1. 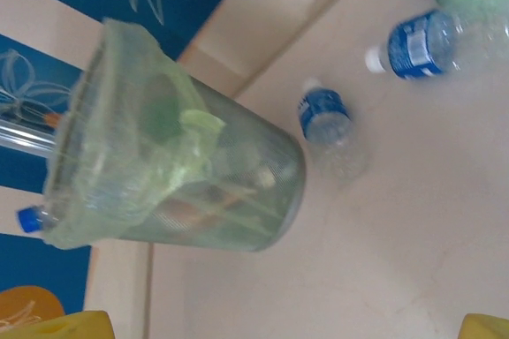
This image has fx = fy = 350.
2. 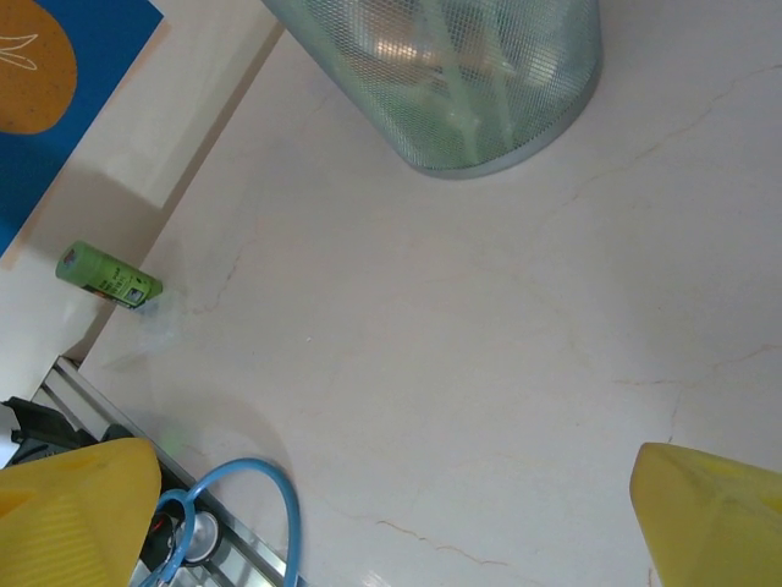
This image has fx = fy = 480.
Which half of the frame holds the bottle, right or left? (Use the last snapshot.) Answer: left
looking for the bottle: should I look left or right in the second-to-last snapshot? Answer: right
